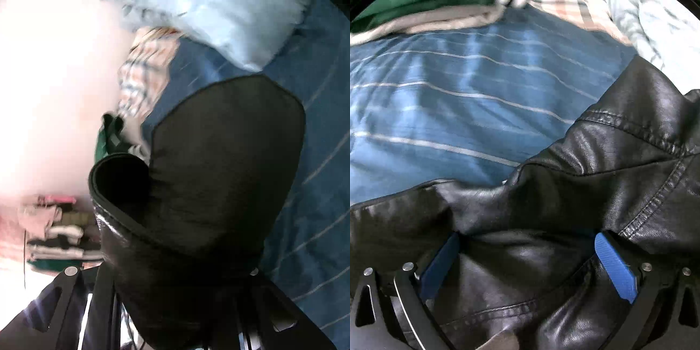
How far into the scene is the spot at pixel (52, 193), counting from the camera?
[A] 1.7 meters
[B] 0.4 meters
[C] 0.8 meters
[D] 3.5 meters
[A]

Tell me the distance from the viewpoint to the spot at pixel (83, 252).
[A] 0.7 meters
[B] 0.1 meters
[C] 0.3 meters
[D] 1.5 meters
[D]

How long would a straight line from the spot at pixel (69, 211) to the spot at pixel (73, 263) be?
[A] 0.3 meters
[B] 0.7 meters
[B]

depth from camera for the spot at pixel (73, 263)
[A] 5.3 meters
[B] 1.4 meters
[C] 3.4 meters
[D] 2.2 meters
[B]

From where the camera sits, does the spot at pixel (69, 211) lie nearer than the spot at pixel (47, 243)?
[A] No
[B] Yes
[A]

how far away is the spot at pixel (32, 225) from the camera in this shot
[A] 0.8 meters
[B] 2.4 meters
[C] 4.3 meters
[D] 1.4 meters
[D]

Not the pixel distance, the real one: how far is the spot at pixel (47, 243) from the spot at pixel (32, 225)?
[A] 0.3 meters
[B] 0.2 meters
[A]

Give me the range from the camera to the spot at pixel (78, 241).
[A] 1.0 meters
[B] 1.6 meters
[B]

